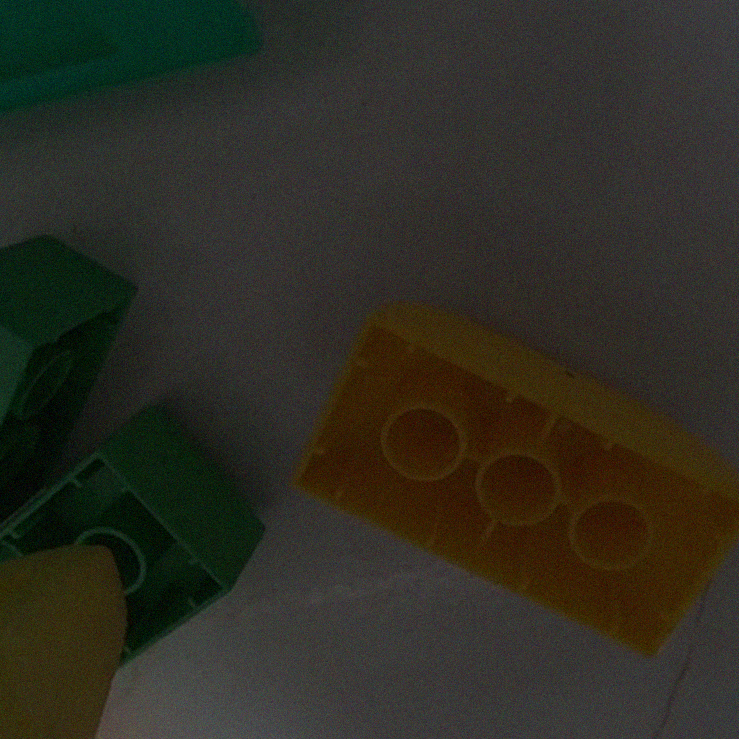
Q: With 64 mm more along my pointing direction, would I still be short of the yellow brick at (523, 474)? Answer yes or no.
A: No
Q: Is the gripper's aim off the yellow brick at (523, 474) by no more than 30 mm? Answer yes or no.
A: Yes
